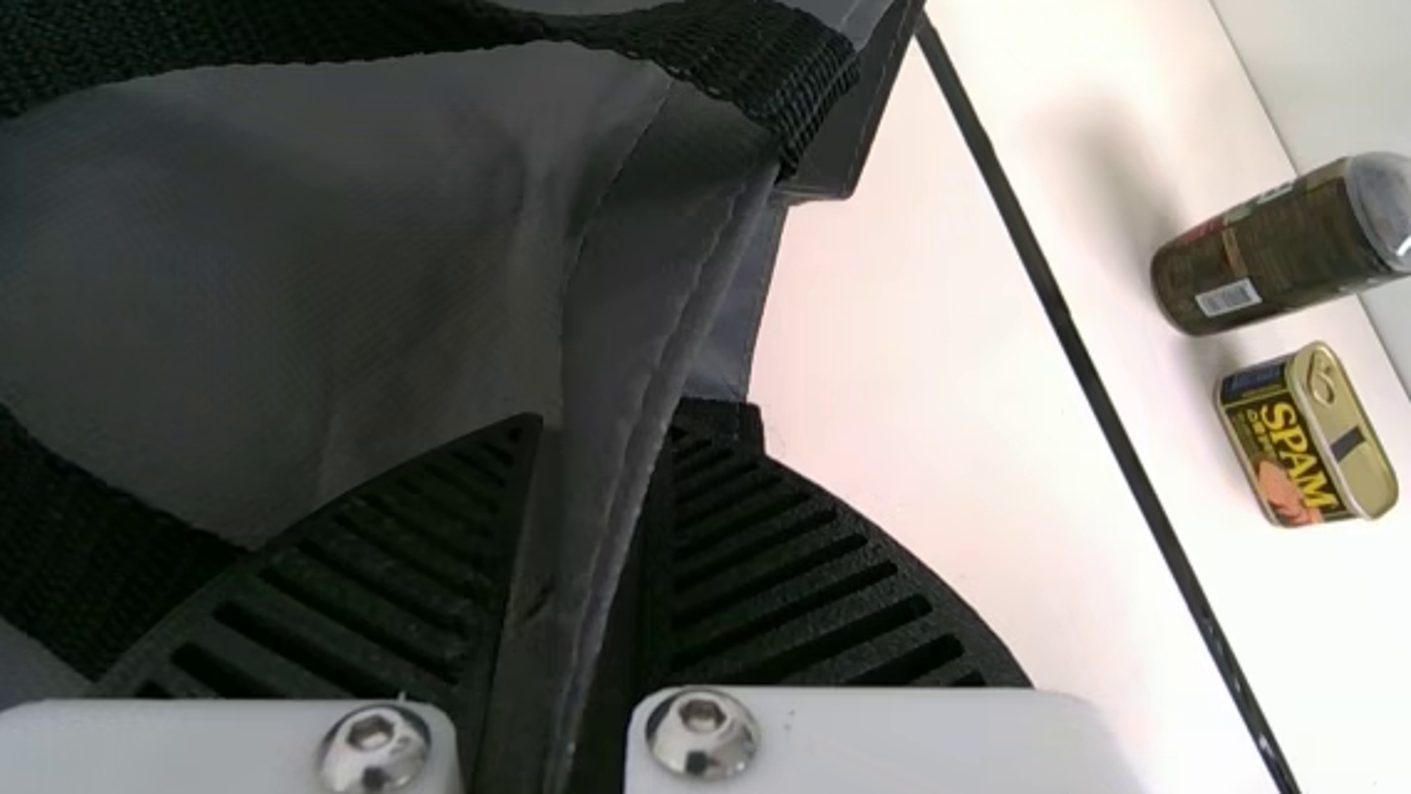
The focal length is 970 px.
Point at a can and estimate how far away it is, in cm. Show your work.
Position in the image: (1298, 425)
Edges: (1270, 362), (1340, 518)
Size in pixels = √((1340 − 1270)² + (518 − 362)²) = 171 px
True size ≈ 9.3 cm
Distance = focal length × true size / size in pixels = 970 × 9.3 / 171 = 52.8 cm
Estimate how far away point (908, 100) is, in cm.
52.8
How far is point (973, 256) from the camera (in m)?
0.515
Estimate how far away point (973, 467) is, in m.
0.473
